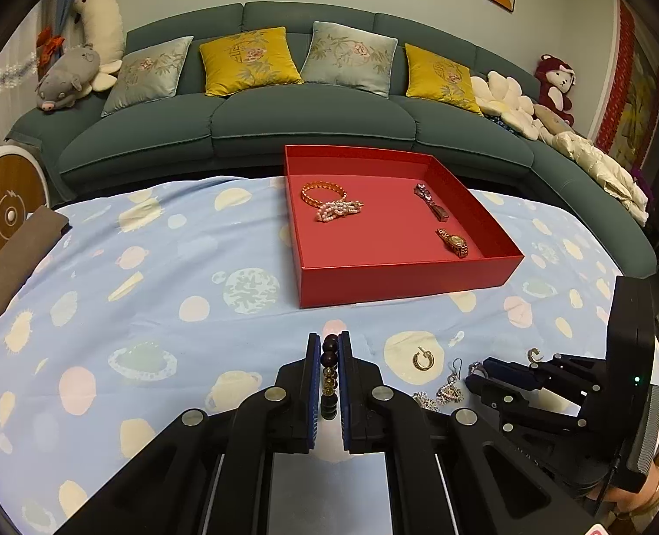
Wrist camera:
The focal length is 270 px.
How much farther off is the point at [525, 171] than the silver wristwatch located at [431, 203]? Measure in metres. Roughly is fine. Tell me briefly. Around 0.61 meters deeper.
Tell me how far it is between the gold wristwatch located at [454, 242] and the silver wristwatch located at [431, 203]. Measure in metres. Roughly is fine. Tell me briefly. Approximately 0.10 meters.
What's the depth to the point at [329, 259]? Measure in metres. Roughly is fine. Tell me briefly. Depth: 0.27 meters.
